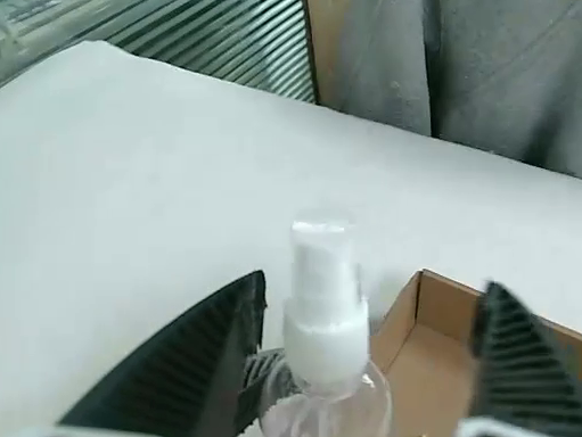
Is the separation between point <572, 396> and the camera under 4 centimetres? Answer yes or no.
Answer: No.
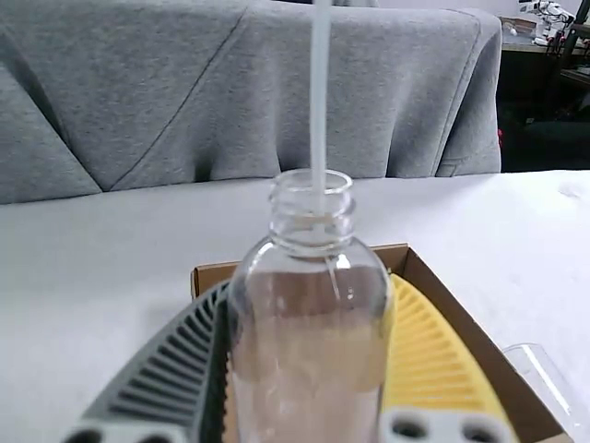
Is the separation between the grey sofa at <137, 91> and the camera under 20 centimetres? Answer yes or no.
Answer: No.
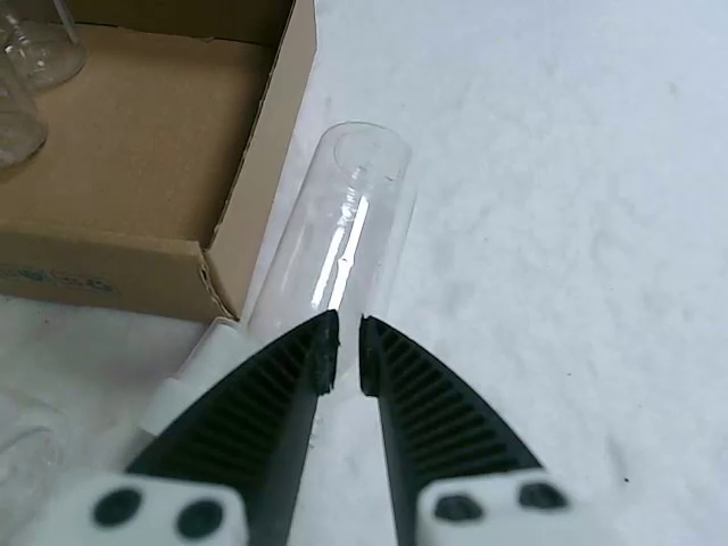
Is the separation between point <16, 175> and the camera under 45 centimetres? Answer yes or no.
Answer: Yes.
